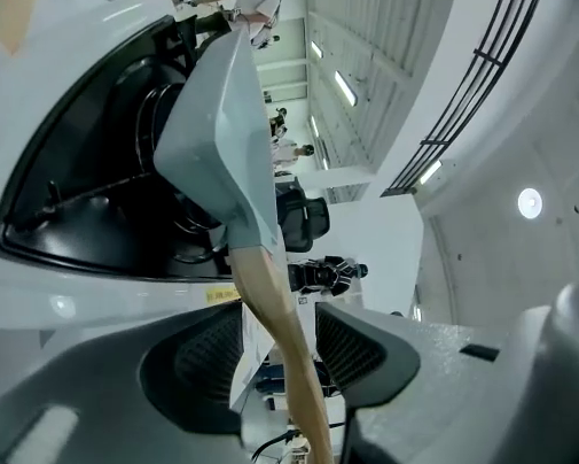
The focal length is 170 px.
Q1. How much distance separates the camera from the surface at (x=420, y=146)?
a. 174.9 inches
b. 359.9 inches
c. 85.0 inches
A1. c

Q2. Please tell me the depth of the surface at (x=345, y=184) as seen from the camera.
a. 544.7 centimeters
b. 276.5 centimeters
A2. b

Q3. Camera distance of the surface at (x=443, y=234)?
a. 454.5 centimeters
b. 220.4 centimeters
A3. a

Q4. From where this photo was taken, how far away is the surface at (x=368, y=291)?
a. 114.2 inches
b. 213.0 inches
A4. a

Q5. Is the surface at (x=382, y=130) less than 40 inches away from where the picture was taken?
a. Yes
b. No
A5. b

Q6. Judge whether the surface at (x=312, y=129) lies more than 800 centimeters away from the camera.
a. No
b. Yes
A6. a

